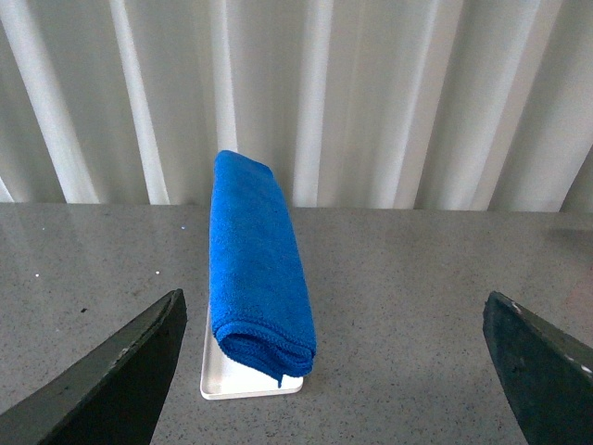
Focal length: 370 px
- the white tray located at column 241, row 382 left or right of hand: left
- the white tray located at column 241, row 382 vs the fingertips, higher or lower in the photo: lower
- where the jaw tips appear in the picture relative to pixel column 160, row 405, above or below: above
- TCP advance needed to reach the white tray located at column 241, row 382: 0.175 m
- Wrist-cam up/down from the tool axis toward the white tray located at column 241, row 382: down
